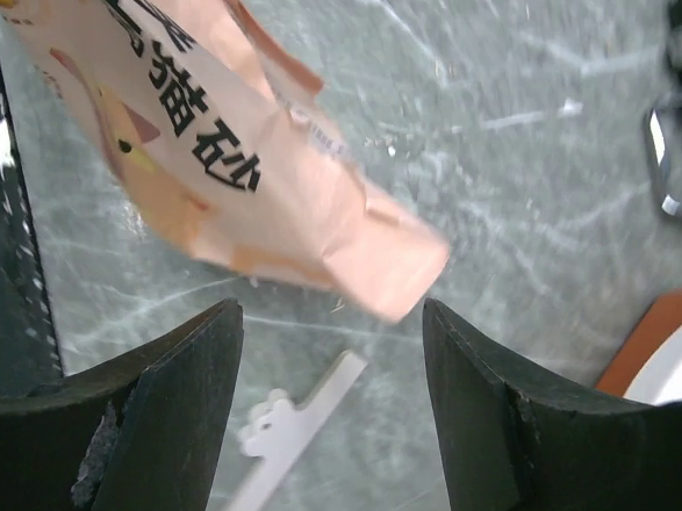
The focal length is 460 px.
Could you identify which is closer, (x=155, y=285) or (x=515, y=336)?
(x=155, y=285)

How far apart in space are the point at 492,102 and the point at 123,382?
1.171 ft

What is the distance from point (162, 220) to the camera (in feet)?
0.775

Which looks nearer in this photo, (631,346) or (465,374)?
(465,374)

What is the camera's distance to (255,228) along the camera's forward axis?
0.192 m

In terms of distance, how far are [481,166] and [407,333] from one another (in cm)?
14.5

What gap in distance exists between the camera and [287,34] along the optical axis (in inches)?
13.34

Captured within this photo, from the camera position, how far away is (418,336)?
34.8 cm

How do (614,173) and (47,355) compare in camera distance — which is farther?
(614,173)

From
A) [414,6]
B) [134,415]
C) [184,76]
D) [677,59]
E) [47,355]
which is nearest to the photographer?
[134,415]

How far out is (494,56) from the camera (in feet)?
1.204

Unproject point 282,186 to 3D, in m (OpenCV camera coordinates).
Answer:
(-0.022, -0.026, 0.173)

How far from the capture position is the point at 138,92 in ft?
0.587

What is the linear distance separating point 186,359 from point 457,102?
323 mm

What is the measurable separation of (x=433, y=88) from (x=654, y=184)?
0.212m

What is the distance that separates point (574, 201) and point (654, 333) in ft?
0.391

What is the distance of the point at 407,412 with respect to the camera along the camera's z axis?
344 mm

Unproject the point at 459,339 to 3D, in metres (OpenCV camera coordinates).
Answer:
(0.028, 0.020, 0.106)

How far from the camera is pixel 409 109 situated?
1.158 ft

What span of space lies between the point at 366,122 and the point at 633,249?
25.2 cm

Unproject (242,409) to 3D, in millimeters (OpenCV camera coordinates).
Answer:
(-70, 109, 323)

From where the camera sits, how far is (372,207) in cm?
19.1

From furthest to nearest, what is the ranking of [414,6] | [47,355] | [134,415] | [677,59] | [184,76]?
1. [677,59]
2. [414,6]
3. [47,355]
4. [184,76]
5. [134,415]
